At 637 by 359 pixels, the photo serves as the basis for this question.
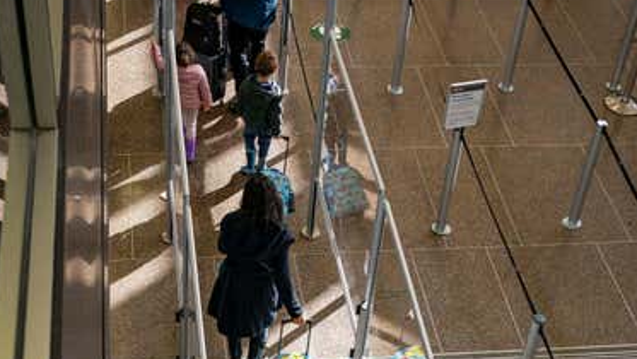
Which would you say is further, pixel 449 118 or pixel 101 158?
pixel 449 118

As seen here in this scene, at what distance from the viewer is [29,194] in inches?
84.5

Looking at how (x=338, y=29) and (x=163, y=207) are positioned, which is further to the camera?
(x=338, y=29)

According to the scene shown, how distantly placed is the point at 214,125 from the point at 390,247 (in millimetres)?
3103

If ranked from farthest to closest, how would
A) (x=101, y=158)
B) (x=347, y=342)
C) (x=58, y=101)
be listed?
(x=347, y=342), (x=101, y=158), (x=58, y=101)

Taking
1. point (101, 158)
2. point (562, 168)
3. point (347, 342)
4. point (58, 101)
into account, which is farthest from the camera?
point (562, 168)

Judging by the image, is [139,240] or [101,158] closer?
[101,158]

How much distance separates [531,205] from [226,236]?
2.85m

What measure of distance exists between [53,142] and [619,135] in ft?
21.0

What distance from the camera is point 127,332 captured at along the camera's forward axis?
238 inches

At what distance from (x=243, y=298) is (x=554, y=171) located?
315 cm

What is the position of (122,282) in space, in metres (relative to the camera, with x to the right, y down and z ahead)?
(-1.21, 0.64, 6.37)

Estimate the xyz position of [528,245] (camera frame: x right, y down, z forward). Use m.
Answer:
(1.42, 0.44, 7.06)

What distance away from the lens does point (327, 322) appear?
245 inches

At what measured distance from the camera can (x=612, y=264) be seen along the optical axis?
6991 mm

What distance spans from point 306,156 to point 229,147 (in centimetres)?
57

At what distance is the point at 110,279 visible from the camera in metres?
6.34

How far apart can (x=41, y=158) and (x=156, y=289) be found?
4078mm

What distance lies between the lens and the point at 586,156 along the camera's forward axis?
757cm

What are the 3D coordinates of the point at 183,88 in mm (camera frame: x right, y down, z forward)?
(-897, -606, 6929)

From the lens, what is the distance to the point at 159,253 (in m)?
6.60

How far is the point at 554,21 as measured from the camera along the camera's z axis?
944 cm

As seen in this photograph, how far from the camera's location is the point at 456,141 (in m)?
6.58
